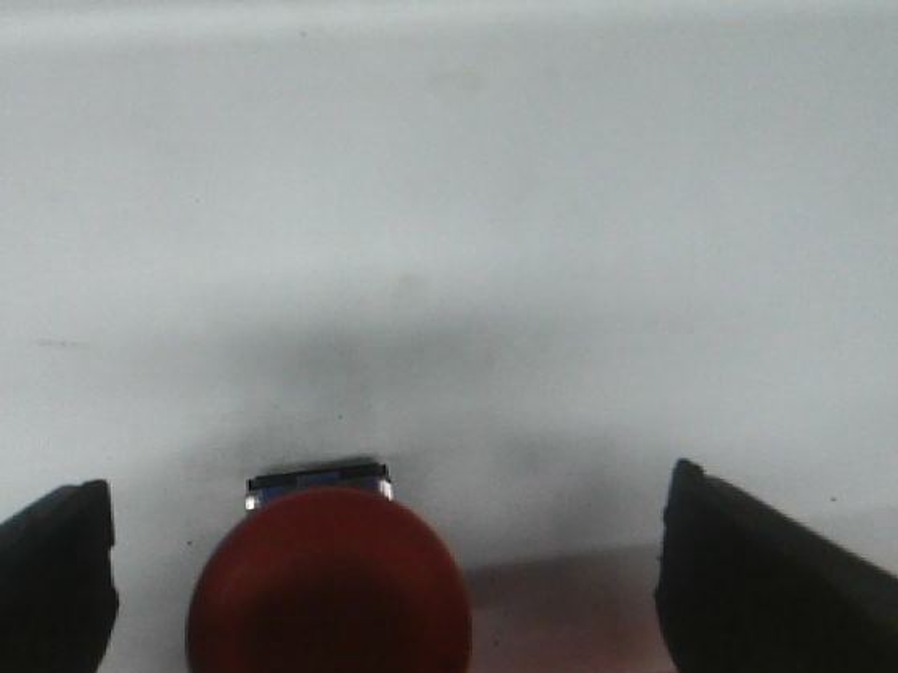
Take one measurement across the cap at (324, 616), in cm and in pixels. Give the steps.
Actual size ~ 4.2 cm
Edge pixels: (187, 616), (471, 616)
Apparent size = 471 - 187 = 284 px
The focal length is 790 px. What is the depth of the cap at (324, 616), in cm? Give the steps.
Depth = focal length * actual size / apparent size = 790 * 4.2 / 284 = 11.7 cm
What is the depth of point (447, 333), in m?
0.19
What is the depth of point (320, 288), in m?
0.19
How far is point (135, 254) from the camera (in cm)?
18.7
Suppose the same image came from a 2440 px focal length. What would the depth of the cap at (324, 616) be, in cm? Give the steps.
Depth = focal length * actual size / apparent size = 2440 * 4.2 / 284 = 36.1 cm
